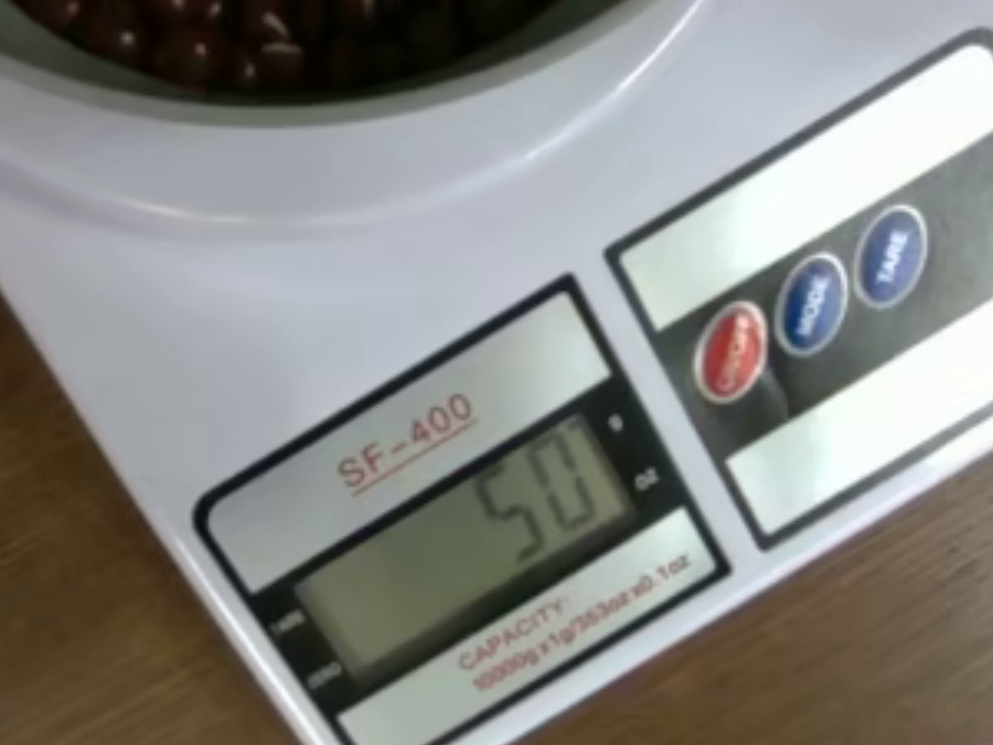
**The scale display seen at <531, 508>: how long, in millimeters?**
51 mm

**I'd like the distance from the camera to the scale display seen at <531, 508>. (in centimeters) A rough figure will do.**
17 cm

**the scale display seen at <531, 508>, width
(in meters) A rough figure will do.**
0.02 m

